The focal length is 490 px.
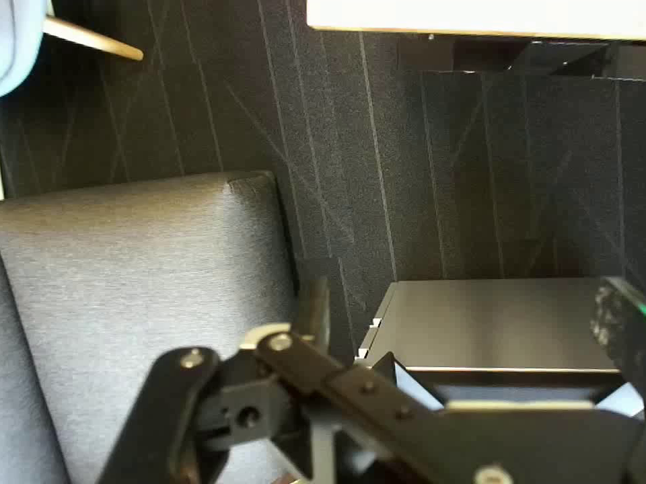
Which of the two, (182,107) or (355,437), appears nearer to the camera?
(355,437)

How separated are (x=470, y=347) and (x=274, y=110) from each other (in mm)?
863

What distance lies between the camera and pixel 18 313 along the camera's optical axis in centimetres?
133.1

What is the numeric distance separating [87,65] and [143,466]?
1724mm

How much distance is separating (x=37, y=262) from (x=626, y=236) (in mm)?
1491

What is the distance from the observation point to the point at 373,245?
4.678ft

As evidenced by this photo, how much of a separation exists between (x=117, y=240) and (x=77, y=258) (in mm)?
122

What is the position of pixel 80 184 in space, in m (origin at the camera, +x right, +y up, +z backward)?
(-0.777, 0.186, -1.671)

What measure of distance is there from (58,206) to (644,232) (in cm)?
148.8

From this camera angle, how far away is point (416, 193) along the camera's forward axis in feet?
4.445

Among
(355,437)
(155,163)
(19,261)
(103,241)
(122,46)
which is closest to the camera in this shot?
(355,437)

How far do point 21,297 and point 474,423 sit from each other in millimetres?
1446

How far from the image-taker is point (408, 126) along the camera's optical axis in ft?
4.323

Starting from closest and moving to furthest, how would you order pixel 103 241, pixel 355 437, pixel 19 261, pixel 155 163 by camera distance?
pixel 355 437, pixel 103 241, pixel 19 261, pixel 155 163

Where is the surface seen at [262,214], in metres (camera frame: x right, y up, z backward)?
(-0.150, 0.069, -1.265)

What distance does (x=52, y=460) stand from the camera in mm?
1389

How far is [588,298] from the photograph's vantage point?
1129 mm

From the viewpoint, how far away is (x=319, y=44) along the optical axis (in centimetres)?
133.3

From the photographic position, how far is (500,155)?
4.176ft

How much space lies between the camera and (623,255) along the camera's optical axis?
1251 millimetres

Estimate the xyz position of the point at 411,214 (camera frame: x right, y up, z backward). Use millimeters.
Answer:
(250, 77, -1374)

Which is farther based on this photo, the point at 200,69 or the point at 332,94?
the point at 200,69

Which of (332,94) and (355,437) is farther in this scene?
(332,94)
